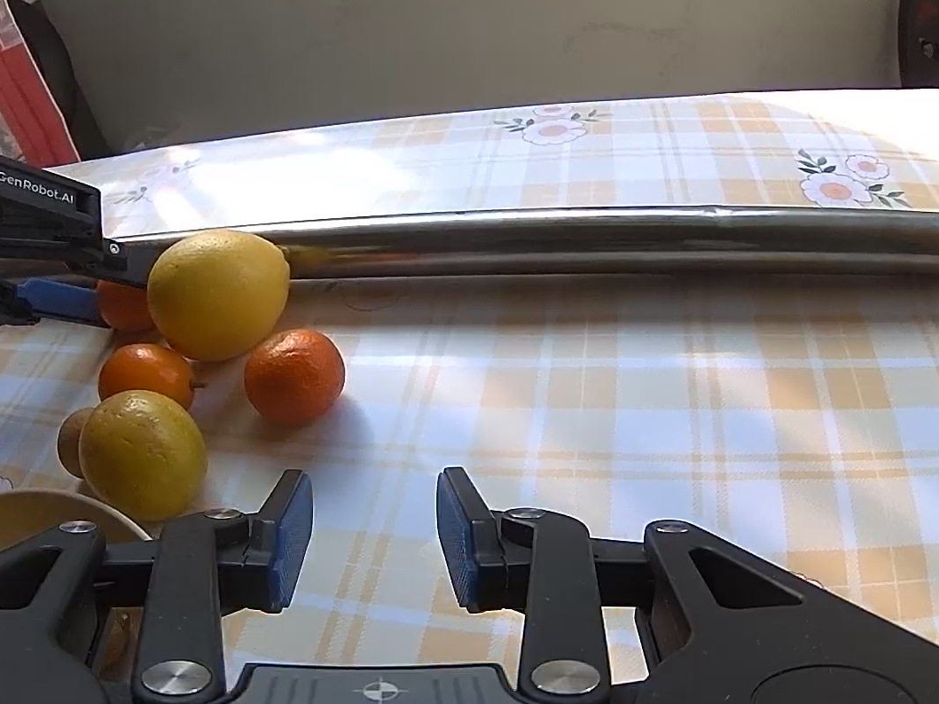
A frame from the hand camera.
Determine whether the big lemon is narrower than 3.5 centimeters.
No.
Find the distance between the long steel pole and the camera. Use centimeters.
~25.2 centimeters.
What is the depth value of the big lemon in centimeters?
~26.3 centimeters.
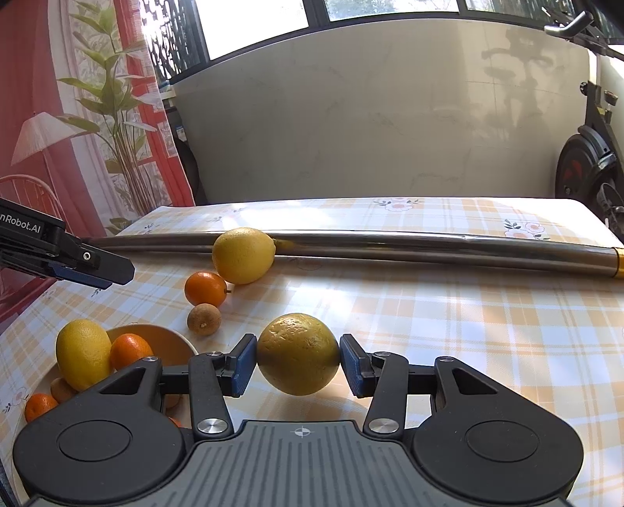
Determine whether the dull yellow citrus is narrower than 8.1 centimeters.
Yes.
Find the distance between the dull yellow citrus and the camera. Use centimeters.
~12.6 centimeters.
What is the depth value of the fruit bowl in centimeters?
~20.8 centimeters.
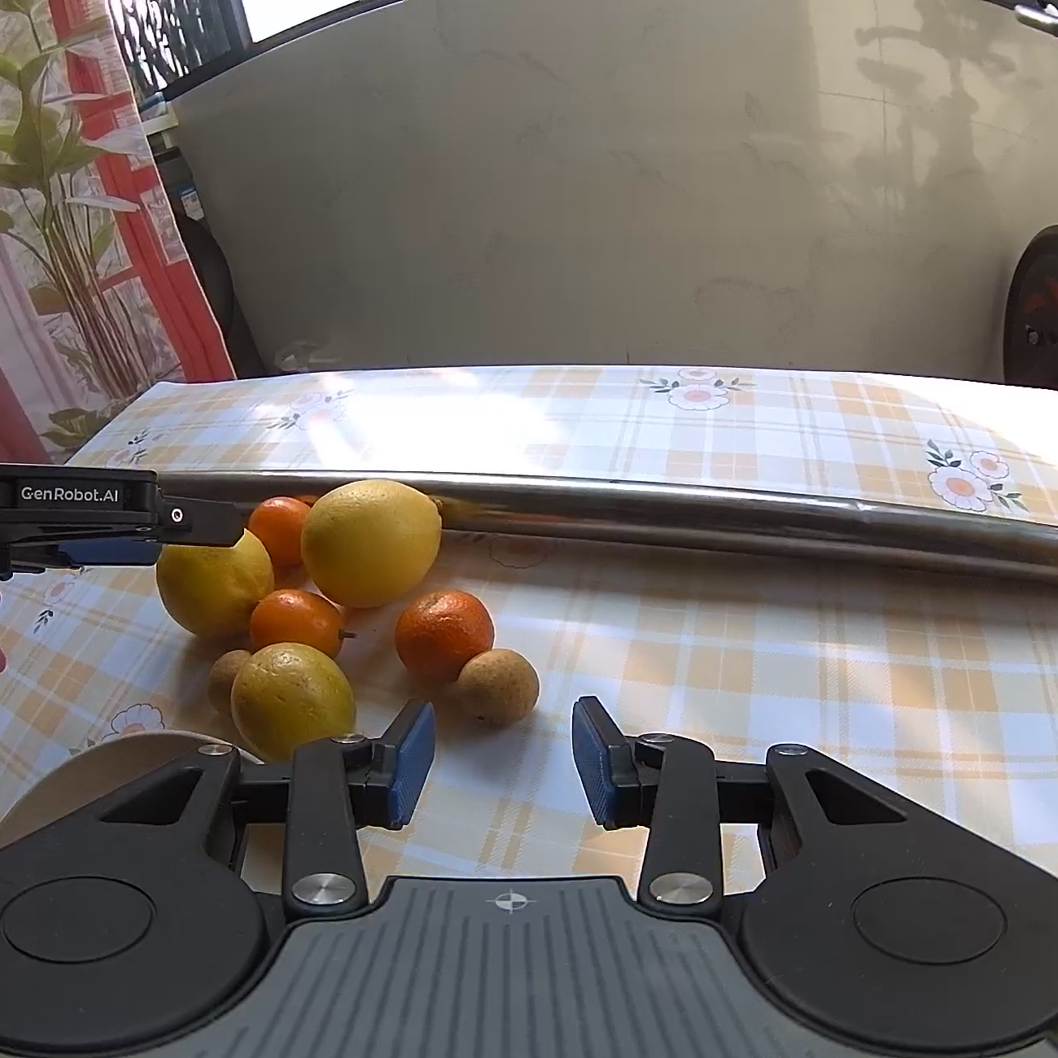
Find the distance between the long metal pole and the camera. Use centimeters.
~24.8 centimeters.
What is the depth value of the yellow-green lemon in centimeters?
~19.8 centimeters.
